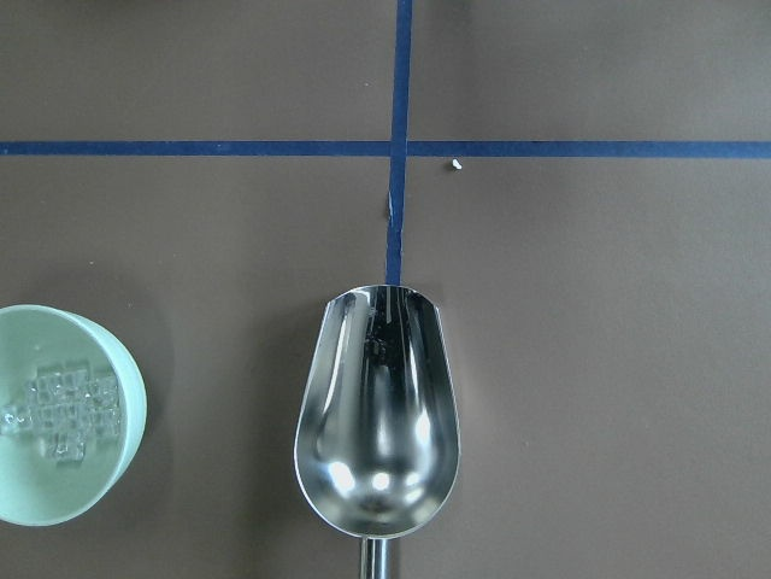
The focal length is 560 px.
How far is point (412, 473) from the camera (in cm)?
32.7
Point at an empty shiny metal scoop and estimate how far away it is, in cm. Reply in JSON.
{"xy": [376, 411], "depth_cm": 33.5}
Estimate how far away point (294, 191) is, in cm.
37.2
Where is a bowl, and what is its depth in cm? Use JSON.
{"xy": [60, 436], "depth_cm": 38.2}
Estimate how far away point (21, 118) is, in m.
0.40
